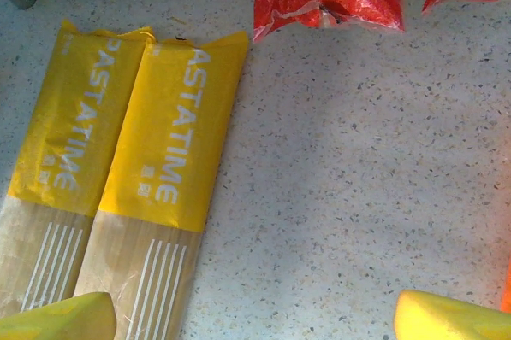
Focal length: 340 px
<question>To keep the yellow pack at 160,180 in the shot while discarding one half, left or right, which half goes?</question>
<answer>Right.</answer>
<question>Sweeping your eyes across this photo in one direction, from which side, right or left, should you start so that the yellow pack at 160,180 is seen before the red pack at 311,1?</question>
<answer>Left.</answer>
